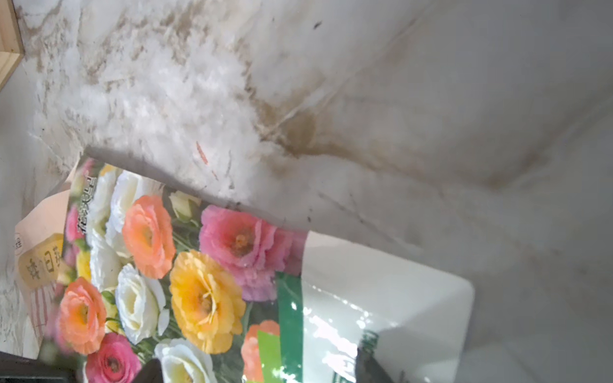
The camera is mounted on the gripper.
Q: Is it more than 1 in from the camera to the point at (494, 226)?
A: yes
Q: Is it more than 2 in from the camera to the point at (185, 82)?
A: yes
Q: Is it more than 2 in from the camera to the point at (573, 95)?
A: yes
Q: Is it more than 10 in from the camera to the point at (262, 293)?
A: no
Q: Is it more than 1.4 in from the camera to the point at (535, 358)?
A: yes
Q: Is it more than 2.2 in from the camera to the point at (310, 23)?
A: yes
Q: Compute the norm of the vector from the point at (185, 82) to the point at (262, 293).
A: Roughly 3.0 in in a straight line.
